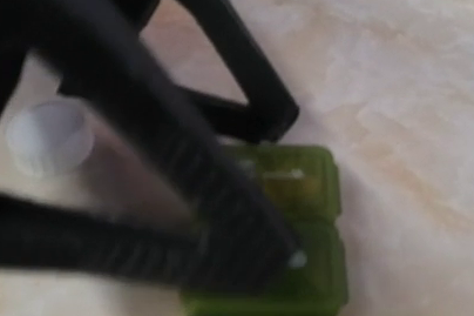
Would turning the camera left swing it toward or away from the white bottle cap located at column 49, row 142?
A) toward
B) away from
A

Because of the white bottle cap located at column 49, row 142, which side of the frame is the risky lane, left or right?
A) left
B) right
A

